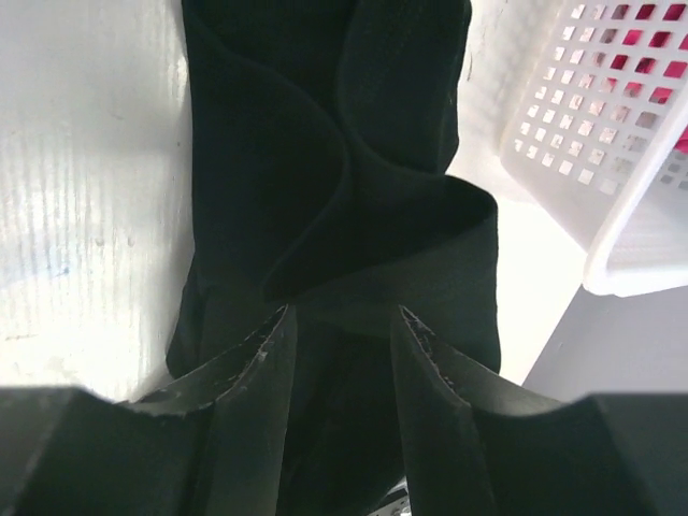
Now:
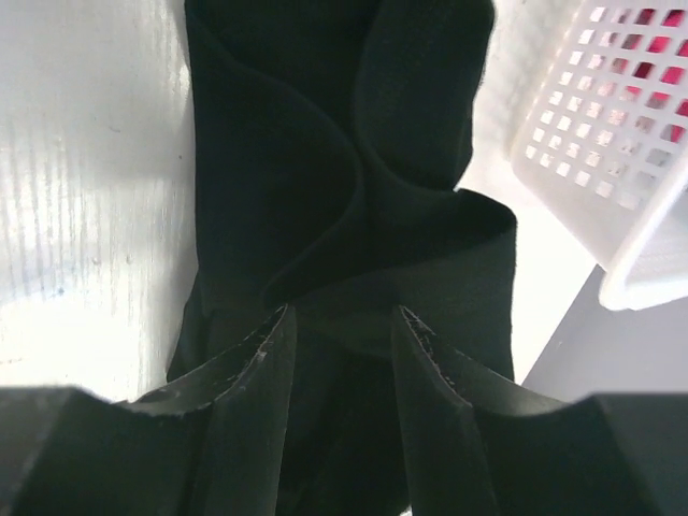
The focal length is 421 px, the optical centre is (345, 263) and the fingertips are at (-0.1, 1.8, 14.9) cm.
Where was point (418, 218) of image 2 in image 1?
[403, 200]
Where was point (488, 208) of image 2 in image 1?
[471, 194]
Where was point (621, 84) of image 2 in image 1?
[600, 76]
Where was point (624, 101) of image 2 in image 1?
[603, 93]
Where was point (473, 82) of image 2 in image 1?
[453, 70]
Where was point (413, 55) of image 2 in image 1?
[393, 44]
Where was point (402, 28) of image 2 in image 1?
[382, 19]
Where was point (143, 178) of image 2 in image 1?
[144, 163]
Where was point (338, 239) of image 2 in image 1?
[326, 220]
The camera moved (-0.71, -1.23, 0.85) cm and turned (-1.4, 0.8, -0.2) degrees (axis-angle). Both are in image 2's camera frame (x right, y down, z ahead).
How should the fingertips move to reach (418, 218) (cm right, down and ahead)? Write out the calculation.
In image 1: (403, 200)
Lens distortion: small
With the camera's turn undone = (403, 200) rotated by (1.4, -0.8, 0.2) degrees = (397, 190)
Parallax in y = 190 - 218 = -28 px
Pixels from centre = 190 - 263 = -73 px
Depth = (focal length · move down - pixels from centre · move ahead) / parallax = (421 · (-1.23) - (-73) · 0.85) / (-28) = (-517.83 - (-62.05)) / (-28) = -455.78 / (-28) = 16.3 cm
Right of the camera = (x - centre x) · depth / focal length = (418 - 345) · 16.3 / 421 = 2.8 cm
Down from the camera = (y - centre y) · depth / focal length = (218 - 263) · 16.3 / 421 = -1.7 cm
Offset = (right, down, depth) - fingertips = (2.8, -1.7, 16.3) - (-0.1, 1.8, 14.9) = (2.9, -3.5, 1.4) cm
Between the fingers? no
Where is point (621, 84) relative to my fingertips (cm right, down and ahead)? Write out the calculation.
In image 1: (600, 76)
Lens distortion: small
With the camera's turn undone = (600, 76) rotated by (1.4, -0.8, 0.2) degrees = (595, 66)
Parallax in x = 595 - 621 = -26 px
Pixels from centre = 595 - 345 = 250 px
Depth = (focal length · move right - pixels from centre · move ahead) / parallax = (421 · (-0.71) - 250 · 0.85) / (-26) = (-298.91 - 212.5) / (-26) = -511.41 / (-26) = 19.7 cm
Right of the camera ≈ 13.1 cm
Down from the camera ≈ -8.5 cm
Offset = (right, down, depth) - fingertips = (13.1, -8.5, 19.7) - (-0.1, 1.8, 14.9) = (13.2, -10.3, 4.8) cm
Between the fingers? no
